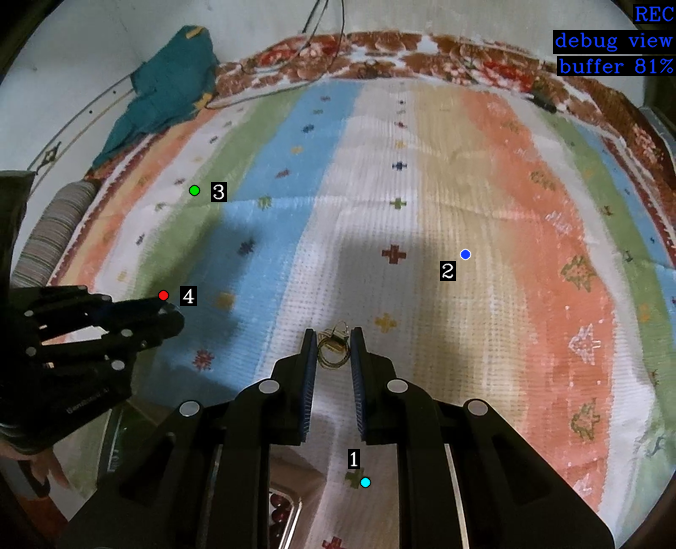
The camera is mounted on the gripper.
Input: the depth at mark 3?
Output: 315 mm
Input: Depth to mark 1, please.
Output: 126 mm
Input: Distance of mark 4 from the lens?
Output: 227 mm
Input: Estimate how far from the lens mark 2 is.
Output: 198 mm
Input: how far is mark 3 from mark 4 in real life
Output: 168 mm
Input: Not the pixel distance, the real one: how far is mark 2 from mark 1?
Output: 189 mm
